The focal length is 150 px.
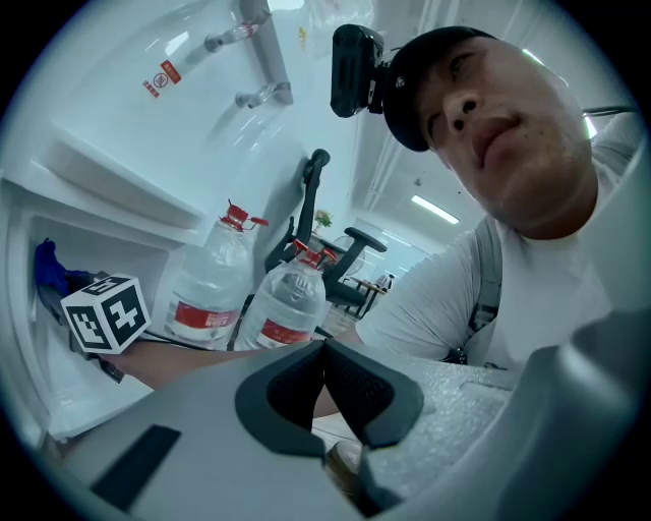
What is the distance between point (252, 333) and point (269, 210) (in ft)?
2.132

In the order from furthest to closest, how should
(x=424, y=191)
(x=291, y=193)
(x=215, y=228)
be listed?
(x=424, y=191)
(x=291, y=193)
(x=215, y=228)

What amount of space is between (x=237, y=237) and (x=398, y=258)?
4299 millimetres

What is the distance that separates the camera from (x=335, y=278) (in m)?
0.733

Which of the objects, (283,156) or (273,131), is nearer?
(273,131)

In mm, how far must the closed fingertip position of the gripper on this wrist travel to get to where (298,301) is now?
393

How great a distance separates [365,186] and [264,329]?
3.714m

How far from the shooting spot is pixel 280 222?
99.8 centimetres

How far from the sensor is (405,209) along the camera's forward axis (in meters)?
4.021

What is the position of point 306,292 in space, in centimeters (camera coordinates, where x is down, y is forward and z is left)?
(10.8, 49.7, 5.9)

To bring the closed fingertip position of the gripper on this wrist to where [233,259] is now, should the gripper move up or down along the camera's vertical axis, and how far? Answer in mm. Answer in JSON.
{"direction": "up", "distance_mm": 53}

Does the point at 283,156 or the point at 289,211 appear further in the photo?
the point at 289,211

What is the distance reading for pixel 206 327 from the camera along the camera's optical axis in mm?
325

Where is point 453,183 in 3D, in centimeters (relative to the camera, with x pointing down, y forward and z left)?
(-177.8, 274.1, -298.9)

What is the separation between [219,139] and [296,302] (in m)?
0.453

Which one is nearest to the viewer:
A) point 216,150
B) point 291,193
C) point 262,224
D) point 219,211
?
point 216,150

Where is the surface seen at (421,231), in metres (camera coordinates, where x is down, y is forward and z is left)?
(-0.887, 4.280, -3.014)

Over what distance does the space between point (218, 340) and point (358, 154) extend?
2825 millimetres

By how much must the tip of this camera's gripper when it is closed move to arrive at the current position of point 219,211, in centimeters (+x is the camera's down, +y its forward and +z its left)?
(-14.0, 12.5, 19.5)

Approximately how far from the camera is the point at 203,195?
0.201 m

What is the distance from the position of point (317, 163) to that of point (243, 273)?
0.734m

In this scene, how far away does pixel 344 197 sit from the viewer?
8.846ft

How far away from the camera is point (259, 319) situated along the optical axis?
47.4cm

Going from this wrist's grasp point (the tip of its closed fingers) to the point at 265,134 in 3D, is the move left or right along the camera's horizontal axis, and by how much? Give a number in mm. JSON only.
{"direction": "left", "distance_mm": 121}

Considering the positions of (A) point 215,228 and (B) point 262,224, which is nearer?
(A) point 215,228

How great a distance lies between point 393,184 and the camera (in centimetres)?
353.5

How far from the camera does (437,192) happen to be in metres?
3.160
